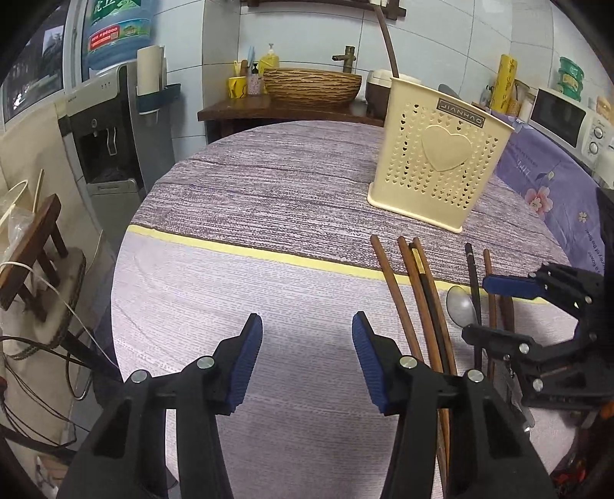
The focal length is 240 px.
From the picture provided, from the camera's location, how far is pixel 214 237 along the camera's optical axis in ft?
0.710

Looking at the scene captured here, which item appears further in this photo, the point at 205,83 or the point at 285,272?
the point at 205,83

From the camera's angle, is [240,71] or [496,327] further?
[240,71]

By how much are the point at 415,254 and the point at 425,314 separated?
0.068 m

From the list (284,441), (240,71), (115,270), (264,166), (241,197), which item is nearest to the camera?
(284,441)

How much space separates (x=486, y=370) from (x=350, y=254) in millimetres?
165

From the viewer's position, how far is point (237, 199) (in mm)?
261

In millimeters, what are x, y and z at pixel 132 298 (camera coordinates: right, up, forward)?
(-150, -35, 158)

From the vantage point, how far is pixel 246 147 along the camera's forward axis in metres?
0.376

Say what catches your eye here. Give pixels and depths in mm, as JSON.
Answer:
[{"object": "steel spoon", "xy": [459, 305], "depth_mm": 178}, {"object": "cream utensil holder", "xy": [438, 157], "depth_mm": 204}]

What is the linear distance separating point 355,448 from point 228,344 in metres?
0.099

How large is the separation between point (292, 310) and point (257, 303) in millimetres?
27

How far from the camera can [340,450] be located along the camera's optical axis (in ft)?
0.338

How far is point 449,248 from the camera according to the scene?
23.4 cm

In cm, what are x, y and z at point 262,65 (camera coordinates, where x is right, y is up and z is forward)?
(-20.9, 89.6, 81.1)

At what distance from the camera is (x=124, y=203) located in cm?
66.9

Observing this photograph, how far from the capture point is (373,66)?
2.779 feet

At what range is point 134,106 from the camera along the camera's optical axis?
1.553ft
